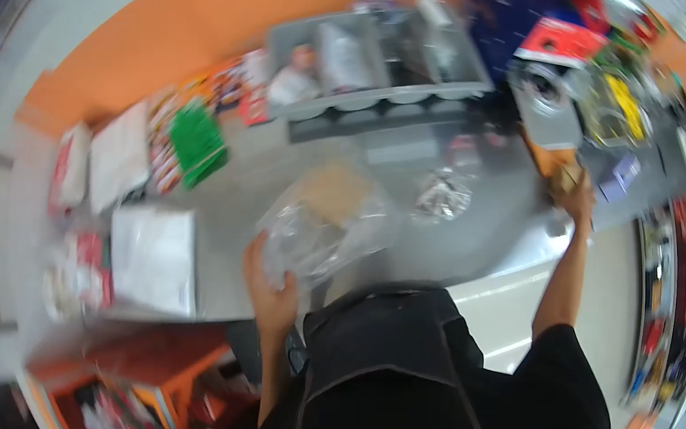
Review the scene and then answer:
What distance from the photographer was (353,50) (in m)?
0.550

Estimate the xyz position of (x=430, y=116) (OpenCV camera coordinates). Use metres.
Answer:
(0.226, -0.256, 0.655)

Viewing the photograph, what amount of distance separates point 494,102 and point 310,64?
47.2 centimetres

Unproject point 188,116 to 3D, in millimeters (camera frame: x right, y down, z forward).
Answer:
(-412, -256, 609)

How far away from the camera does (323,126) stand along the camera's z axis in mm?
672

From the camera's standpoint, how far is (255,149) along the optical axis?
1.063 metres

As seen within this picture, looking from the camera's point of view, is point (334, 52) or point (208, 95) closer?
point (334, 52)

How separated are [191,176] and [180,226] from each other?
5.37 inches

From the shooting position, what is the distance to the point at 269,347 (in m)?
0.340

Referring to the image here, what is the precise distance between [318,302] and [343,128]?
481 millimetres

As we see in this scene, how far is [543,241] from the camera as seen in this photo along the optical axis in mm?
562

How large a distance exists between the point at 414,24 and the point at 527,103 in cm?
32.7

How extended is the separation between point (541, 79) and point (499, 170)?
0.953 feet

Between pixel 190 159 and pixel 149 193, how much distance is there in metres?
0.169

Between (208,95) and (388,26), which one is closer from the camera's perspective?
(388,26)

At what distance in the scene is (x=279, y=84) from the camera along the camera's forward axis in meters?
0.546

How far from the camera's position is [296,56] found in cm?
60.2

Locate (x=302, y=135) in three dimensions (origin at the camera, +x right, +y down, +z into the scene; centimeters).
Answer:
(-10.7, -20.7, 69.4)

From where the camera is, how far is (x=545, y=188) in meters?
0.553

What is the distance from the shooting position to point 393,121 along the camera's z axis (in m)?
0.661
